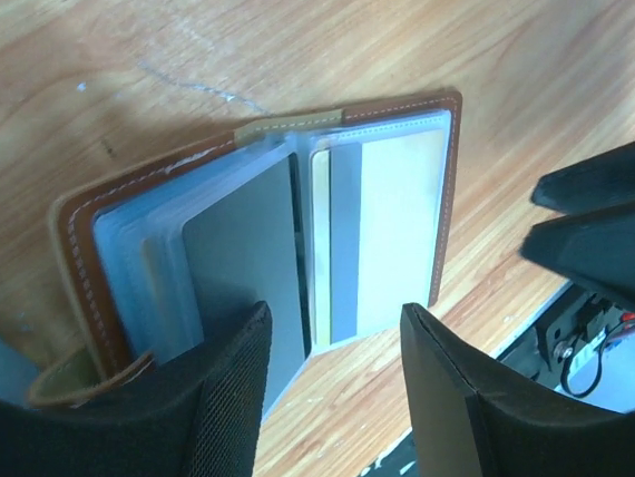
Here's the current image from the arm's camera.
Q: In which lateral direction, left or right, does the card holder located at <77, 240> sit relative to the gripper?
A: left
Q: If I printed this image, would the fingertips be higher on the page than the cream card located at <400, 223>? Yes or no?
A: no
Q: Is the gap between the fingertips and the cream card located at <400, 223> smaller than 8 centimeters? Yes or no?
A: yes
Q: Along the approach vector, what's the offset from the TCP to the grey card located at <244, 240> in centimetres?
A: 0.5
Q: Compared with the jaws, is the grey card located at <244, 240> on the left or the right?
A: left
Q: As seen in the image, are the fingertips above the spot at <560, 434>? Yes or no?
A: yes
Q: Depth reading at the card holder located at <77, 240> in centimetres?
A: 10.4
